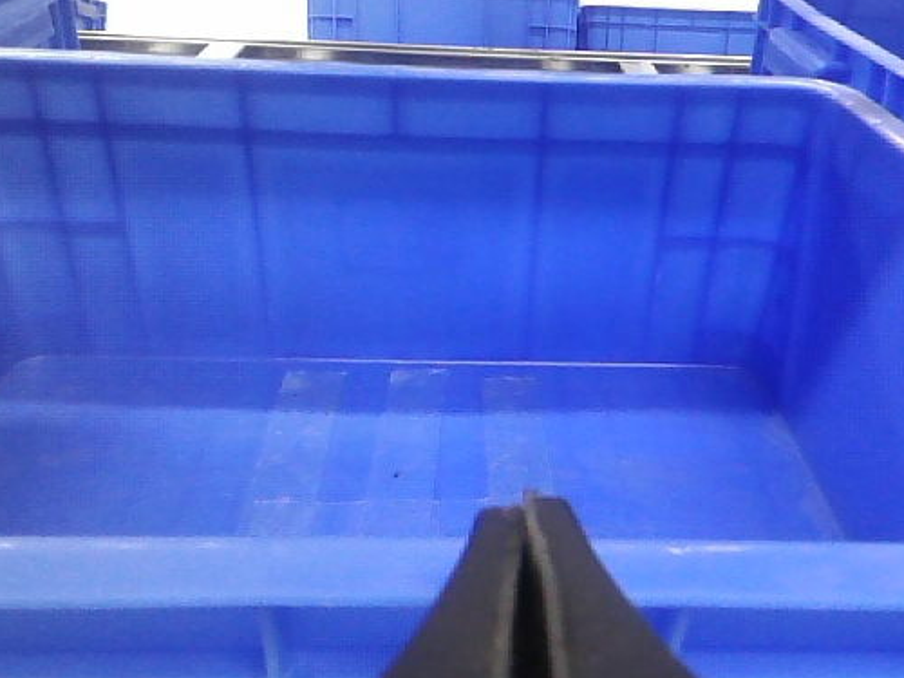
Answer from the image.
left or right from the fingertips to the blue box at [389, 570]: Left
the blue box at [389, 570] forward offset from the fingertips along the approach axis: 2cm
